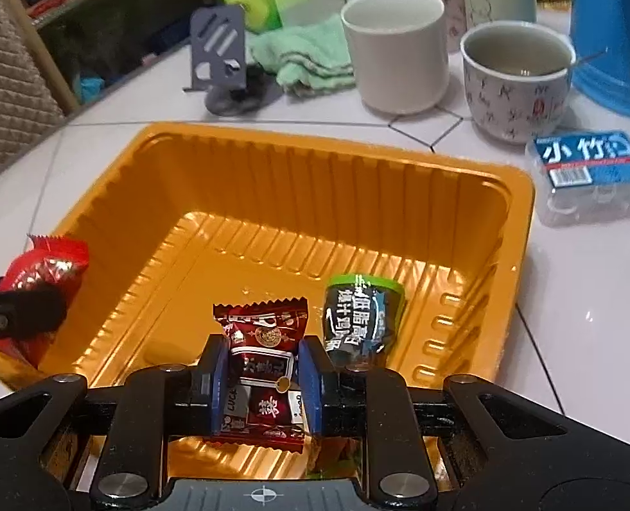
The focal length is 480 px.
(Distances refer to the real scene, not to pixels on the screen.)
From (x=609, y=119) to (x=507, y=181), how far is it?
0.196 metres

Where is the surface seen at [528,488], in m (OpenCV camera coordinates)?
(0.030, 0.032, 0.057)

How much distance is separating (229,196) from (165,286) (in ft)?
0.260

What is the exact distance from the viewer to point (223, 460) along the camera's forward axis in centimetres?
23.5

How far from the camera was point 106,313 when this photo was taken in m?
0.313

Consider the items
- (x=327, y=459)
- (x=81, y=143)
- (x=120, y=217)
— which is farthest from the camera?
(x=81, y=143)

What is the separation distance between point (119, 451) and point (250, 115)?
409 millimetres

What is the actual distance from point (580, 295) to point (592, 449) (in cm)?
22.7

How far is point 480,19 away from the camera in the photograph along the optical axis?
1.209 ft

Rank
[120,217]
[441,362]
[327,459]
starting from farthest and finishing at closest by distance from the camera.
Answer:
[120,217], [441,362], [327,459]

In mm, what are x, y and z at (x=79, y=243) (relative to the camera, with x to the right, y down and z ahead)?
(-103, -4, 193)

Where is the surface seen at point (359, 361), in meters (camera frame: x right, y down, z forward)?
(0.023, 0.054, 0.239)

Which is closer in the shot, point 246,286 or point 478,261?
point 478,261

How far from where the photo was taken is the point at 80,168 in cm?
45.0

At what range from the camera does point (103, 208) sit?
30.7 cm

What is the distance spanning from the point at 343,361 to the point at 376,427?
6.51 inches

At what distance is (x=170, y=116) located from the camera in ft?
1.544

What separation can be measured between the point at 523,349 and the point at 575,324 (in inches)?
1.47

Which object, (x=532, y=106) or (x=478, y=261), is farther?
(x=532, y=106)

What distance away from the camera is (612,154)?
275mm

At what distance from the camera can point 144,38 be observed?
120.3cm

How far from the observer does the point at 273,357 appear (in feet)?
0.456

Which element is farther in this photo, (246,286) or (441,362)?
(246,286)
